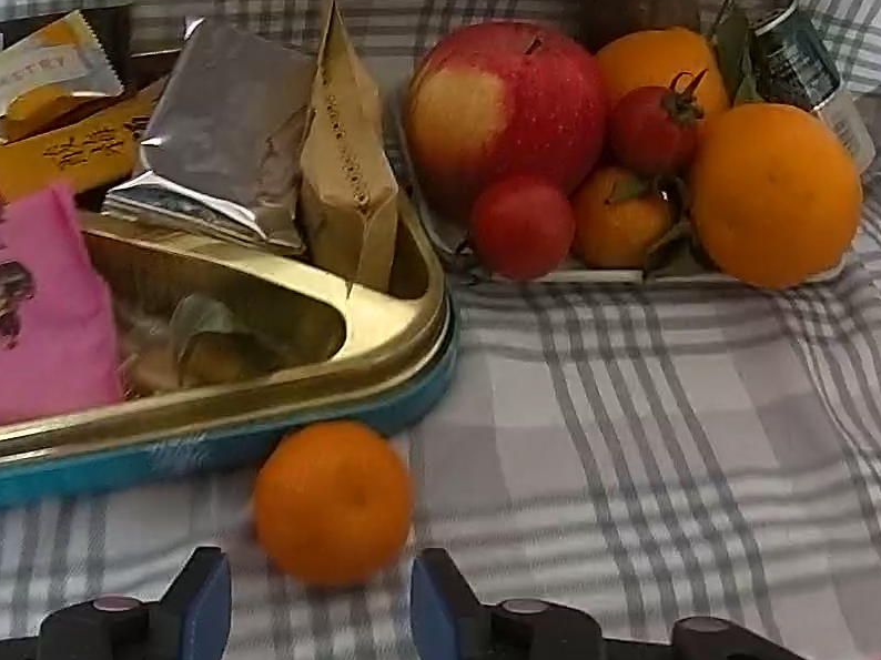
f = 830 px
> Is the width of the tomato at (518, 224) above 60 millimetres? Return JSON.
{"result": false}
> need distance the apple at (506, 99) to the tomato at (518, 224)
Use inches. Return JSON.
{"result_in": 1.7}
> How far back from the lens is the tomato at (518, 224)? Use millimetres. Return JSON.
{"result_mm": 259}
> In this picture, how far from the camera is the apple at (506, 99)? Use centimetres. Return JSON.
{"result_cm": 26.0}
